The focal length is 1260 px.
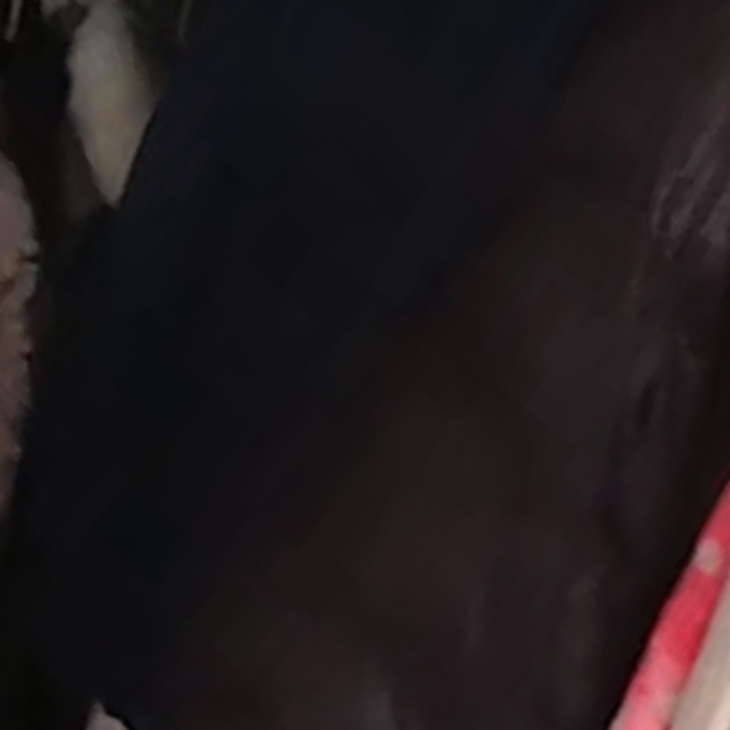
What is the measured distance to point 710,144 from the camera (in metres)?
0.367

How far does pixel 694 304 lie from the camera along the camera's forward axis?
0.386 meters

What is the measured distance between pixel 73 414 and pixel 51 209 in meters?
0.160

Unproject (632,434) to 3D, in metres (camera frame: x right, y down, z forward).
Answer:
(0.079, 0.022, 0.390)

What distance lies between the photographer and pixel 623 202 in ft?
1.228

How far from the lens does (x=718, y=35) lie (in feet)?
1.205

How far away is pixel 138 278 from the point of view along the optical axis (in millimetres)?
742

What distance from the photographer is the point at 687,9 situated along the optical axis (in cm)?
37.9

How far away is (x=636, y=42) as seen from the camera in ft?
1.285

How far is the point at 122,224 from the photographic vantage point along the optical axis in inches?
29.04

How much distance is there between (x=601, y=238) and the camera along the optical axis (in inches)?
14.83

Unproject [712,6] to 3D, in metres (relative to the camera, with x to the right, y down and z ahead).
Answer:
(0.096, -0.099, 0.372)

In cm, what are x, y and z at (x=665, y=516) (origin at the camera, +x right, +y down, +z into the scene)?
(9.3, 4.8, 40.7)
